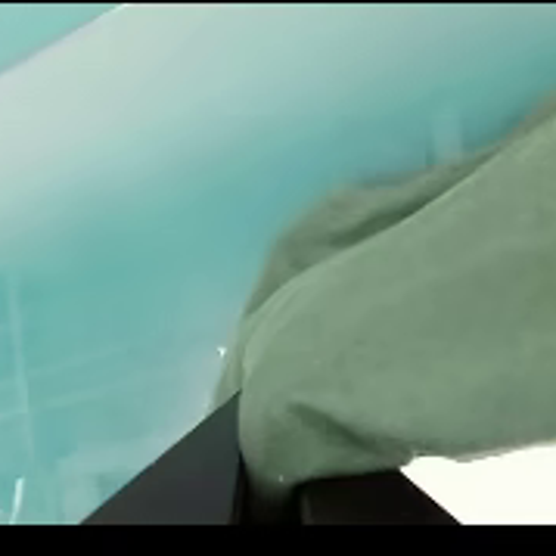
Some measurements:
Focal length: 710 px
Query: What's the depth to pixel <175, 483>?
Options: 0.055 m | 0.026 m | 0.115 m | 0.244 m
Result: 0.115 m
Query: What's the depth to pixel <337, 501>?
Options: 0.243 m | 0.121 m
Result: 0.121 m
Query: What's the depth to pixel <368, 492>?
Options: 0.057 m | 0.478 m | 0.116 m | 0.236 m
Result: 0.116 m
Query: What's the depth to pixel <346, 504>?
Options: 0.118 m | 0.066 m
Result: 0.118 m
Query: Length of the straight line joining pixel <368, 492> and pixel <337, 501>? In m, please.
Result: 0.008 m
